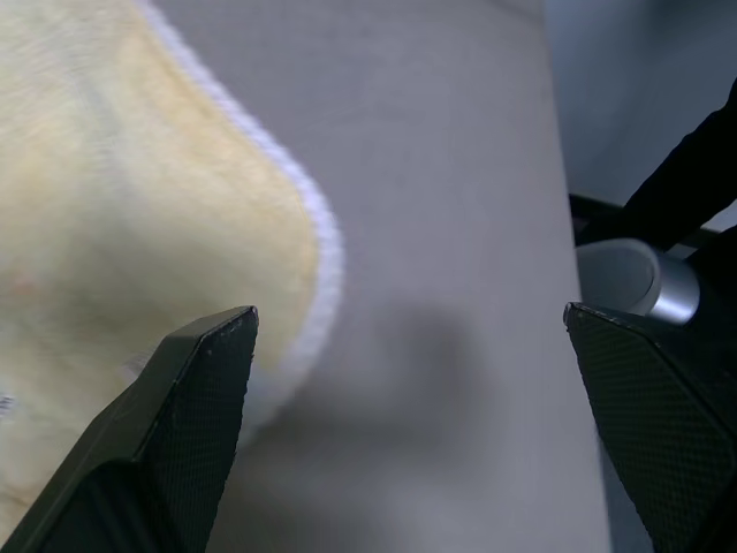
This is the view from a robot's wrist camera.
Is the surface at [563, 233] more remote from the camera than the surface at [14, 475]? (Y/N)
Y
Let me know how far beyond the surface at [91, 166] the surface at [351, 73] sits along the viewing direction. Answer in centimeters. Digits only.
5.8
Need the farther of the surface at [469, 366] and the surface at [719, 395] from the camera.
surface at [469, 366]
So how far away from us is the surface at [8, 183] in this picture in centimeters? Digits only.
13.6
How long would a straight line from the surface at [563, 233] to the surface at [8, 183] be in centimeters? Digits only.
19.2
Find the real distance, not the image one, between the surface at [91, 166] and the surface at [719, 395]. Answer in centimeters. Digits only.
16.7
